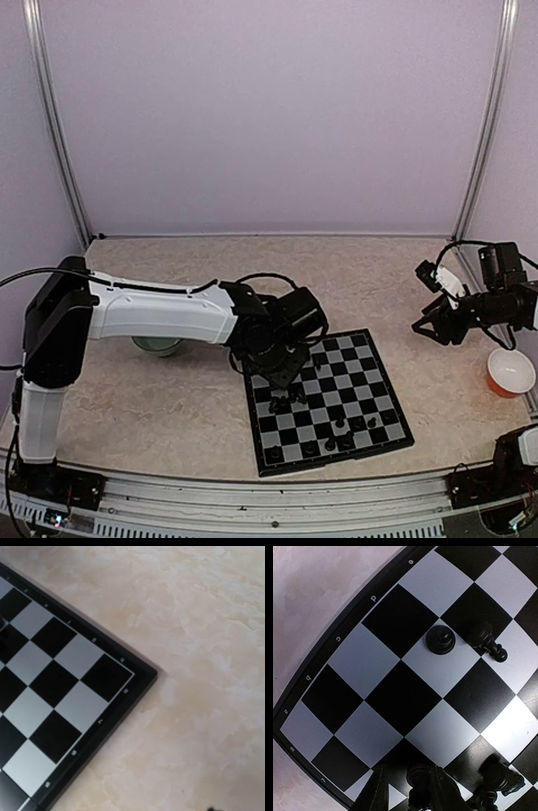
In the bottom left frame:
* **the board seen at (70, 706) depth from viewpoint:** 22.3 cm
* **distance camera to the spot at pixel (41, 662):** 23.8 cm
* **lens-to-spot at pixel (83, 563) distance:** 30.2 cm
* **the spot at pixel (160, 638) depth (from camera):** 26.3 cm
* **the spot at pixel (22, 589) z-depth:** 27.0 cm
